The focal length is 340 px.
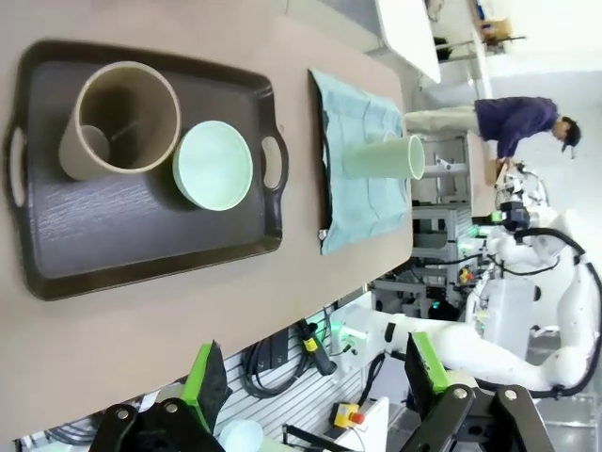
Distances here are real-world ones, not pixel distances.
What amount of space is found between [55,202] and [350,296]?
870mm

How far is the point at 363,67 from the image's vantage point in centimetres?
80.9

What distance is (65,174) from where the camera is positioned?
1.026ft

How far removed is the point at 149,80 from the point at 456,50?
4.21m

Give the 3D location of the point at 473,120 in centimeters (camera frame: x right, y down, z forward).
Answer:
(130.8, -84.2, 225.8)

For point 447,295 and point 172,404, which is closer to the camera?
point 172,404

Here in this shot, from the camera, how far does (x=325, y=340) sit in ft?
3.14

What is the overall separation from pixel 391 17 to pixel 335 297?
1.01 metres

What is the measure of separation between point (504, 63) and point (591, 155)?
175.3 centimetres

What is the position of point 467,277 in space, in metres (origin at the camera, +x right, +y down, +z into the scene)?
(1.188, 0.324, 2.226)

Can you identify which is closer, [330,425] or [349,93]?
[349,93]

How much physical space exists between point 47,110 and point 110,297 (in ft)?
0.76

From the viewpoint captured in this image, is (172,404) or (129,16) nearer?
(172,404)

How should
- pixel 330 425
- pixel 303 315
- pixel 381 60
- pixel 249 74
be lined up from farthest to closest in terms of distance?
pixel 381 60
pixel 330 425
pixel 303 315
pixel 249 74

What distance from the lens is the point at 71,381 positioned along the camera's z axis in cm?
31.4

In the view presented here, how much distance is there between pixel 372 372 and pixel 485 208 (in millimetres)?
1794

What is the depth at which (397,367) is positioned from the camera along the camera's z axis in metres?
2.30

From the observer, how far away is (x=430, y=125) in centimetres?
257.4

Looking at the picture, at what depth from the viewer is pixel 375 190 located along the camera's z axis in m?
0.83

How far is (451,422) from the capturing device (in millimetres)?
77

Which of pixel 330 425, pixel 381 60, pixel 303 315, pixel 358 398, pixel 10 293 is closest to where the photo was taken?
pixel 10 293

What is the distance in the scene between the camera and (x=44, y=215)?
29.6 cm

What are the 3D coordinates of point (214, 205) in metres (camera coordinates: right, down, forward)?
(-0.106, -0.032, 0.417)
